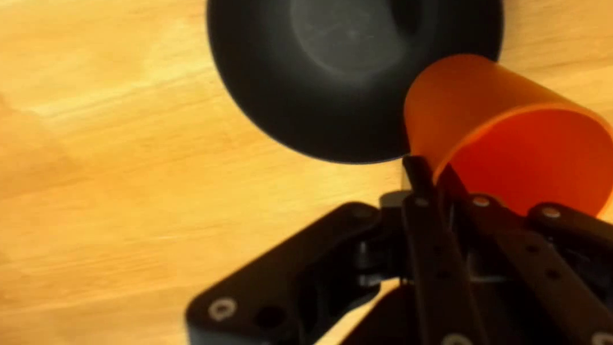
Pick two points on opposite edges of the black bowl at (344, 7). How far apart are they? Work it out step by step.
Real size ≈ 17.7 cm
Edges: (211, 47), (500, 47)
Size in pixels = 500 - 211 = 289 px
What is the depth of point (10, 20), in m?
0.32
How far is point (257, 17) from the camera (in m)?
0.27
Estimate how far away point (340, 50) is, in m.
0.31
